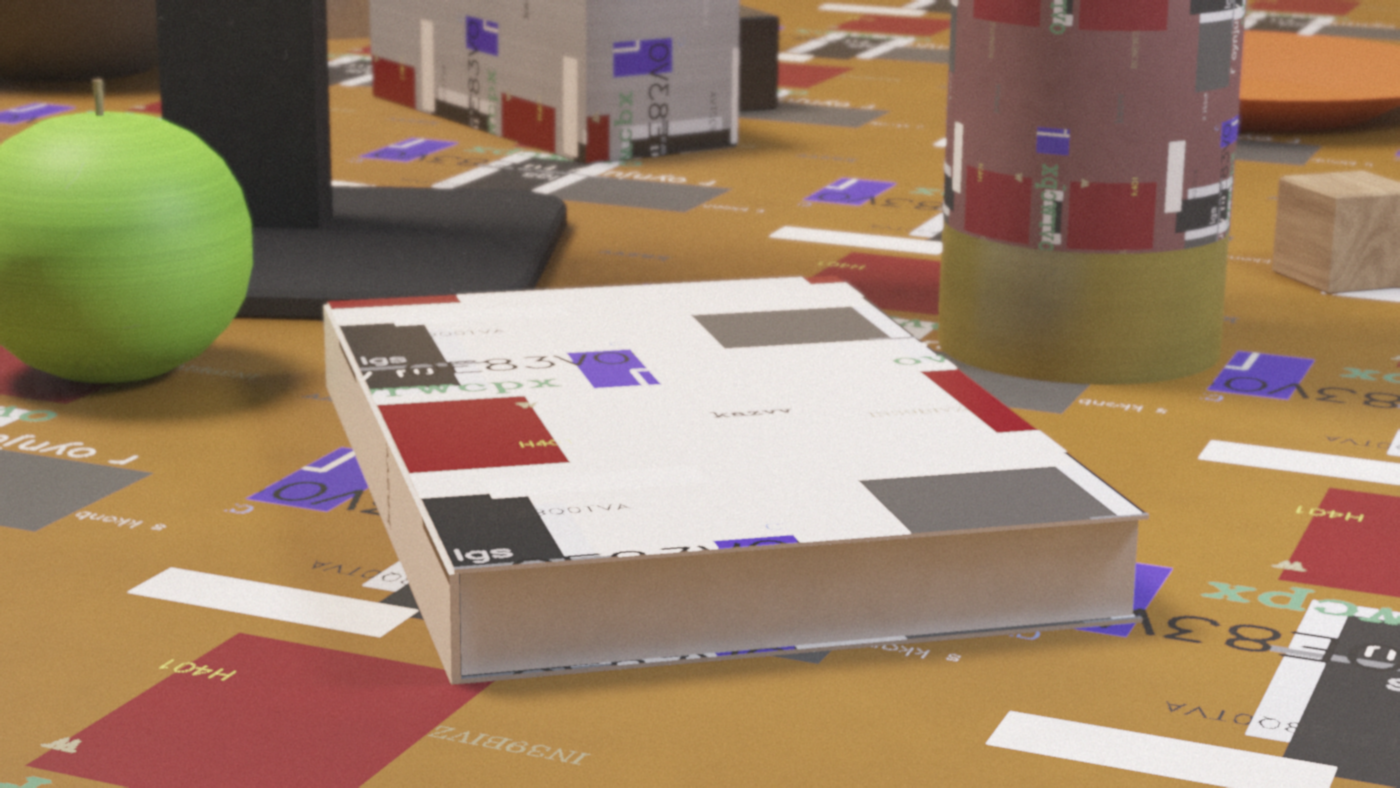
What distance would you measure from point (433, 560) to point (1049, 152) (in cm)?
27.0

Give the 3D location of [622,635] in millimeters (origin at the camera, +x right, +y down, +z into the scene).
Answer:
(-16, 51, 528)

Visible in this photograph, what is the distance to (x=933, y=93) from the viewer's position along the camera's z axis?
4.069 feet

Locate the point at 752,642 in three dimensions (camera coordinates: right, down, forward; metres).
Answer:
(0.011, 0.053, 0.536)

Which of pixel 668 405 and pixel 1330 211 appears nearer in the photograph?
pixel 668 405

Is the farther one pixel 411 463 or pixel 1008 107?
pixel 1008 107

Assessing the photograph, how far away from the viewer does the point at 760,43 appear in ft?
3.859

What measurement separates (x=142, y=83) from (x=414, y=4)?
0.552 ft

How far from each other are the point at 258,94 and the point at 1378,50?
638 mm

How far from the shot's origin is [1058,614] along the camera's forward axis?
0.554 m

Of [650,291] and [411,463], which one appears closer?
[411,463]

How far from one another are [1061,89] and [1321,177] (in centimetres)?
18.9

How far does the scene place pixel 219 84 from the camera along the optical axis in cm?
87.2

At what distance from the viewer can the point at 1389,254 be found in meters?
0.854

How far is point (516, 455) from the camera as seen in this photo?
1.922 feet

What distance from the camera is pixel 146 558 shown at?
58.9 cm

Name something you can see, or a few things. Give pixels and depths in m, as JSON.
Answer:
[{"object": "block", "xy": [1338, 231], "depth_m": 0.845}]

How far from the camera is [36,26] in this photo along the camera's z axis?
1.194 m
